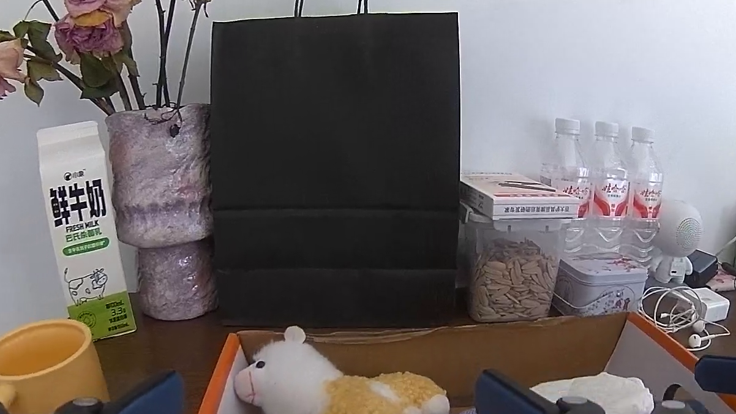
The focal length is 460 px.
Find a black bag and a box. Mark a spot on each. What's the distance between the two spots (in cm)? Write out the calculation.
Black bag: pixel (335, 171), depth ≈ 44.8 cm
Box: pixel (656, 340), depth ≈ 28.3 cm
Gap across the image ≈ 28.9 cm
Depth gap = 44.8 - 28.3 = 16.5 cm
Straight-line distance = sqrt(gap across the image^2 + depth gap^2) = sqrt(28.9^2 + 16.5^2) = 33.3 cm
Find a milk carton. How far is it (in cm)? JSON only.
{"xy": [85, 233], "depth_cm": 41.9}
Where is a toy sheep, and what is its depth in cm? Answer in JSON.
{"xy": [345, 410], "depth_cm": 24.3}
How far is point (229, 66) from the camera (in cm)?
42.3
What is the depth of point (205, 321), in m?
0.502
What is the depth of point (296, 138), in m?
0.442
